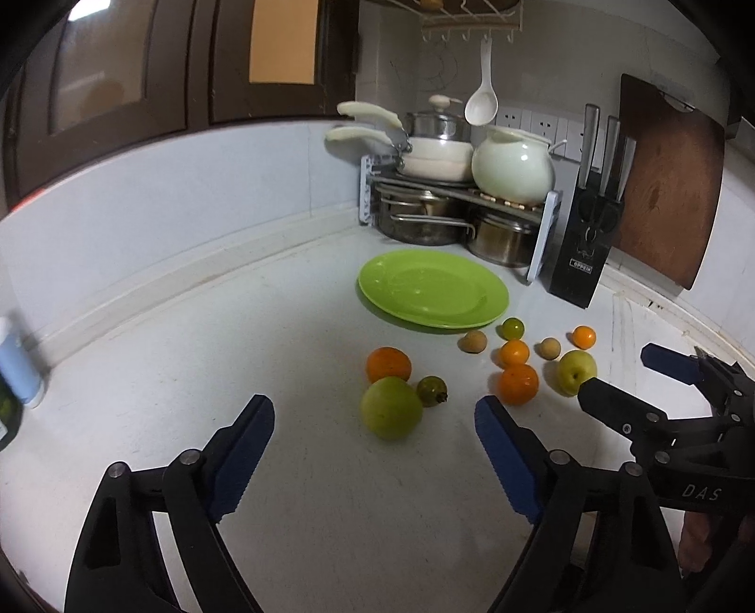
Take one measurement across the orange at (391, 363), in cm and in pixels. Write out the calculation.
Real size ≈ 4.1 cm
Edge pixels: (366, 365), (410, 363)
Apparent size = √((410 - 366)² + (365 - 363)²) = 44 px
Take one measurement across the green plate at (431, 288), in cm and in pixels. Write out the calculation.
Real size ≈ 21.8 cm
Edge pixels: (360, 270), (506, 307)
Apparent size = √((506 - 360)² + (307 - 270)²) = 151 px
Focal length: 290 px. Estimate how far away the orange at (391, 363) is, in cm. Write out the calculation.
Distance = focal length · real size / apparent size = 290 · 4.1 / 44 = 27.0 cm
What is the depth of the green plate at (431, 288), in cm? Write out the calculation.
Distance = focal length · real size / apparent size = 290 · 21.8 / 151 = 41.9 cm
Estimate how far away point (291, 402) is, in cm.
25.6
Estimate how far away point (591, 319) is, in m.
0.39
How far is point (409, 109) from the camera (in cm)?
55.1
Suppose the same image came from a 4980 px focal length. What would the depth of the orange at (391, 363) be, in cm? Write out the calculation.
Distance = focal length · real size / apparent size = 4980 · 4.1 / 44 = 464.0 cm
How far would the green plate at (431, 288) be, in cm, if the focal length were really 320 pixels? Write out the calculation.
Distance = focal length · real size / apparent size = 320 · 21.8 / 151 = 46.2 cm
